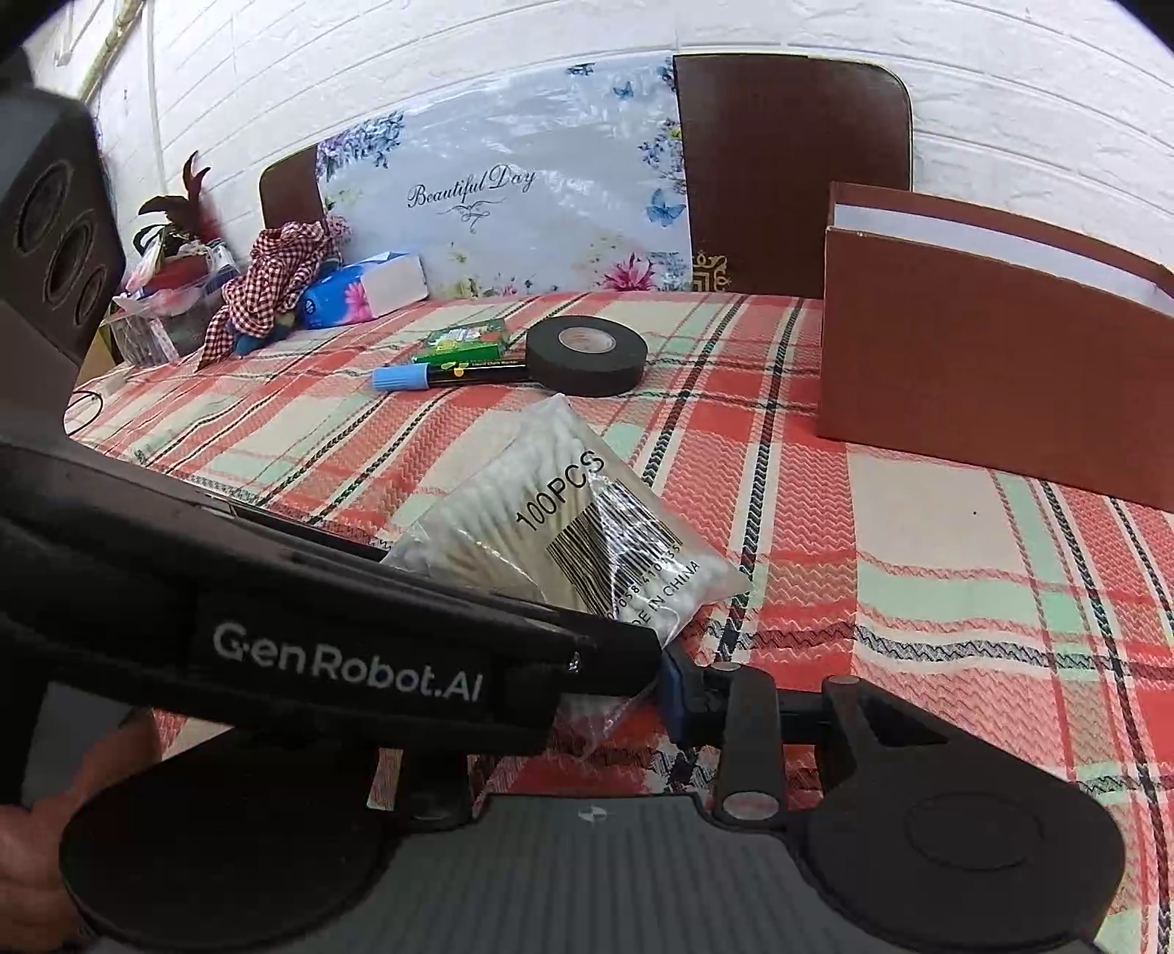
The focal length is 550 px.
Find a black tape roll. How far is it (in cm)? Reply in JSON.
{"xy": [580, 356], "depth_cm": 31.2}
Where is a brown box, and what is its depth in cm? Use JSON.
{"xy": [984, 336], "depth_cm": 17.9}
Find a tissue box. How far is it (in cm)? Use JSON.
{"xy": [356, 293], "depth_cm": 52.1}
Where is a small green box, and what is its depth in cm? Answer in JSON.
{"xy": [483, 339], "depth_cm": 36.3}
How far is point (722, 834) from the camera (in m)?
0.052
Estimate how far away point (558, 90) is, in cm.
40.9
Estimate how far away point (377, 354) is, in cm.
42.8
